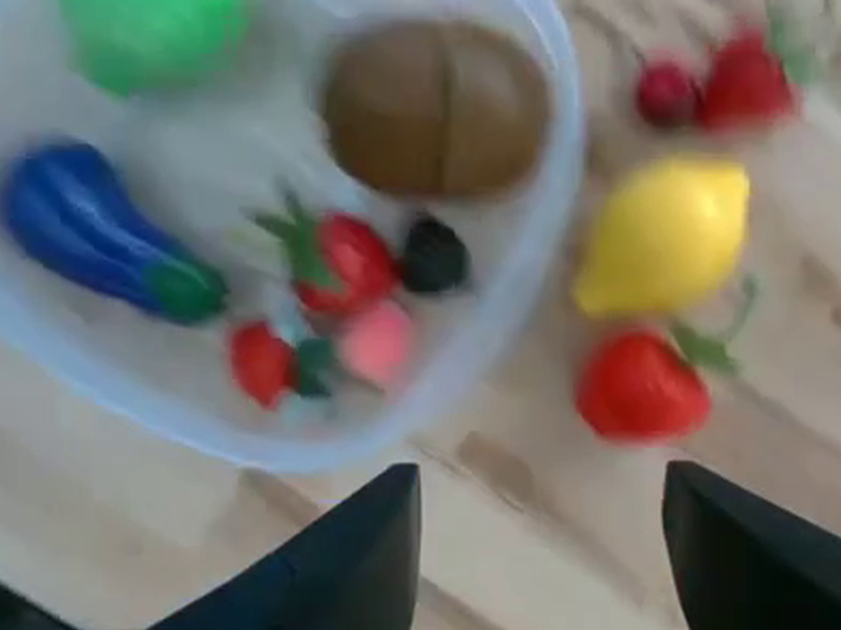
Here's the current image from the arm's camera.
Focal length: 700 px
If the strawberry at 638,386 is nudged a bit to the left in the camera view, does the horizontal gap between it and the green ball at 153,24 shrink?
Yes.
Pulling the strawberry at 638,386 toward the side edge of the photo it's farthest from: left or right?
Left.
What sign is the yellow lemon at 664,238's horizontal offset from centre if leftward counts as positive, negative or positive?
Negative.
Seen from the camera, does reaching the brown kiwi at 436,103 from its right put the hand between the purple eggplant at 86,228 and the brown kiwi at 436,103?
No.
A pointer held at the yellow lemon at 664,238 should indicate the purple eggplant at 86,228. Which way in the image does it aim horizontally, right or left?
Left.
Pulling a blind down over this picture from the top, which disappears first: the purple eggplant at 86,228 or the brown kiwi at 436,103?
The brown kiwi.
